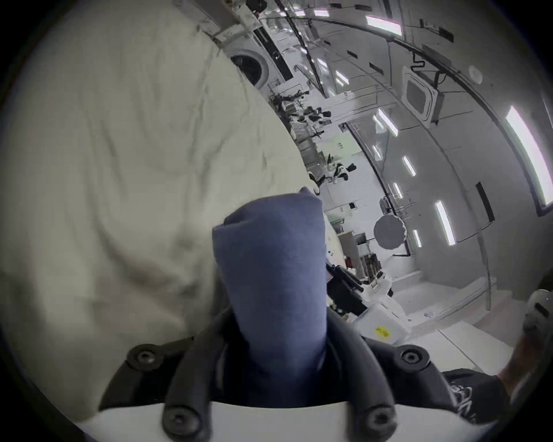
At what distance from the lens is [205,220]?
0.635ft

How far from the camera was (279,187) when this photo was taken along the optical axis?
487mm

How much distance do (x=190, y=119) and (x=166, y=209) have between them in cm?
15.6

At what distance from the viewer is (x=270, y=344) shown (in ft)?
0.198

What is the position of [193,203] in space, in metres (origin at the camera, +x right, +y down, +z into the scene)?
(-0.100, -0.022, 0.181)

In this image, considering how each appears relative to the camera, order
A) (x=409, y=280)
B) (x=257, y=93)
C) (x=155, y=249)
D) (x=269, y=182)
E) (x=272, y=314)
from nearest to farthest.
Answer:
(x=272, y=314) < (x=155, y=249) < (x=269, y=182) < (x=257, y=93) < (x=409, y=280)

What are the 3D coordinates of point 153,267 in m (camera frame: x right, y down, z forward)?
(-0.110, 0.041, 0.116)

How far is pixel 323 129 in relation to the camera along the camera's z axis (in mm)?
6249

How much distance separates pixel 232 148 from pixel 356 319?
0.386m

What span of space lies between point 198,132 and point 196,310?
246mm

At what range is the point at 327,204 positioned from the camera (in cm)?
496.5

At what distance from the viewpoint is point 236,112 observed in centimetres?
36.1

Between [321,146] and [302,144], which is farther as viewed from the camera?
[302,144]

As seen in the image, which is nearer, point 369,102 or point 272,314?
point 272,314

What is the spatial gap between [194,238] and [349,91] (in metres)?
7.987

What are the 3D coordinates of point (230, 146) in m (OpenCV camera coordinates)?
(-0.091, -0.147, 0.291)

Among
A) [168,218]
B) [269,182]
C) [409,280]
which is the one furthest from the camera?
[409,280]

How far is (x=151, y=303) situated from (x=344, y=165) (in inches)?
198.06

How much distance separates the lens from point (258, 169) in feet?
1.268

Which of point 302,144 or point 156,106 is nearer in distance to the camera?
point 156,106

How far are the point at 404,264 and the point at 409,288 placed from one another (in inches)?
41.10

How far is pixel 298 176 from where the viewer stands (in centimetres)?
80.5

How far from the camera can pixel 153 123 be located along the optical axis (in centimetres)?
13.5
